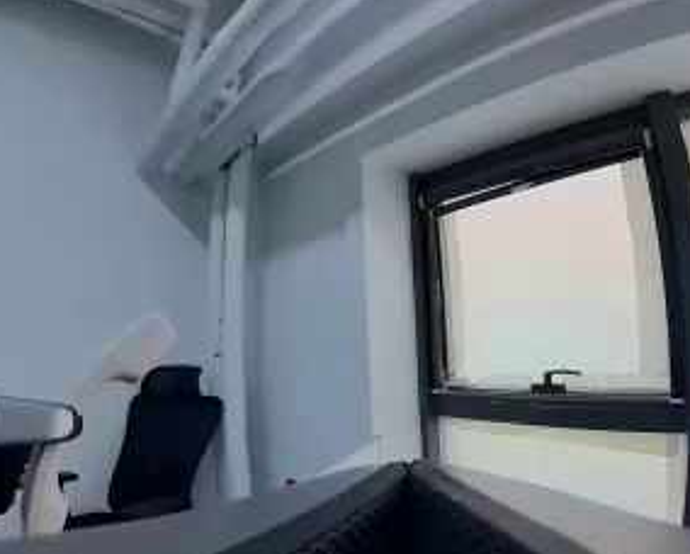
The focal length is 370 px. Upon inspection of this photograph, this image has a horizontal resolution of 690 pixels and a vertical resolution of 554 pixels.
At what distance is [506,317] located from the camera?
3.950ft

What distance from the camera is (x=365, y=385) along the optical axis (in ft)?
3.898

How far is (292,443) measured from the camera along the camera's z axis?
59.74 inches

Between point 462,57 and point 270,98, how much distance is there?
0.659 metres

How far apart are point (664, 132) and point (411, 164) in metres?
0.864

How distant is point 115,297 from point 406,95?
1600 millimetres

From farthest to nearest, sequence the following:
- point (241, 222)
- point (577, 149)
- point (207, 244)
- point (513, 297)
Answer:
1. point (207, 244)
2. point (241, 222)
3. point (513, 297)
4. point (577, 149)

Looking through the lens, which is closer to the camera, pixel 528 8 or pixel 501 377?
pixel 528 8

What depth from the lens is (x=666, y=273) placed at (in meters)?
0.757

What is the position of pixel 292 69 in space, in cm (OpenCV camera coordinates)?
(-18.3, -66.1, 111.0)

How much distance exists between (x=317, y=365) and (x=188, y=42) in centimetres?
161.9

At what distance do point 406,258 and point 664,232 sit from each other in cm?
88.9

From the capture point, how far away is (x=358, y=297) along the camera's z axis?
4.110 feet

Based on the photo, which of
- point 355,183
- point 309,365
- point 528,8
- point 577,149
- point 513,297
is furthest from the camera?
point 309,365

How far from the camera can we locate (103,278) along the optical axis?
5.573ft

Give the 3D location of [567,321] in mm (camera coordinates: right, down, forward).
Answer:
(710, 143, 1035)

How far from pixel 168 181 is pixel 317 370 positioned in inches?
52.99

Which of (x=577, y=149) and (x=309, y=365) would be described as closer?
(x=577, y=149)

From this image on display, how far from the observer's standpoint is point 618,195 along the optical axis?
0.928m

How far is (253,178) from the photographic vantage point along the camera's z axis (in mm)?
1892

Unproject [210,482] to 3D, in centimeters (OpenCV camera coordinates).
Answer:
(-64.7, 92.6, 154.6)

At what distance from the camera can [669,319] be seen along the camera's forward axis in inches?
29.37

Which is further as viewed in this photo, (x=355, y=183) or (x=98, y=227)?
(x=98, y=227)
